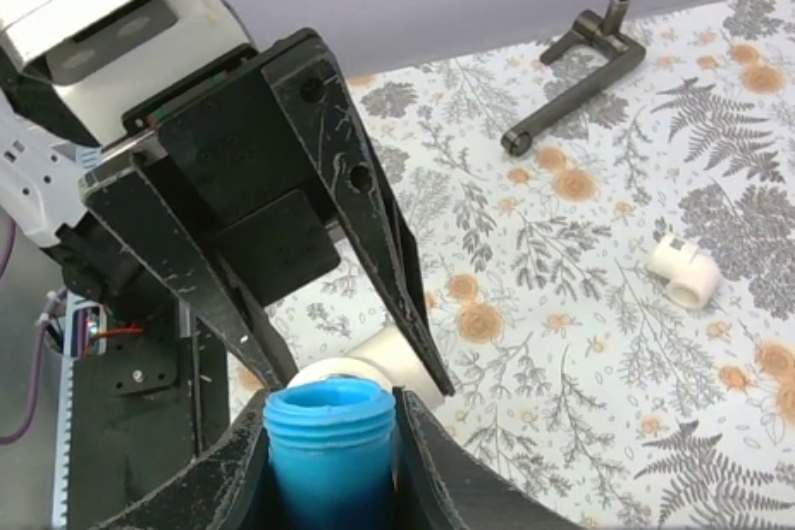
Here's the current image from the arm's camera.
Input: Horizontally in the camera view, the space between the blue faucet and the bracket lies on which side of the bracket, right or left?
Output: left
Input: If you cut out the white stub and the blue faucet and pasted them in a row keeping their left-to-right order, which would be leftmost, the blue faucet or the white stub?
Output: the blue faucet
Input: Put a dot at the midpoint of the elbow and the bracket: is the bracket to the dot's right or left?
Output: right
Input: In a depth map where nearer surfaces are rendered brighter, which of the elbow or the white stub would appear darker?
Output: the white stub
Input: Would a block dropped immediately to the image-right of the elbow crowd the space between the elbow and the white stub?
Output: yes
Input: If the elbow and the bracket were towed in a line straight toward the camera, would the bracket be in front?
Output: no
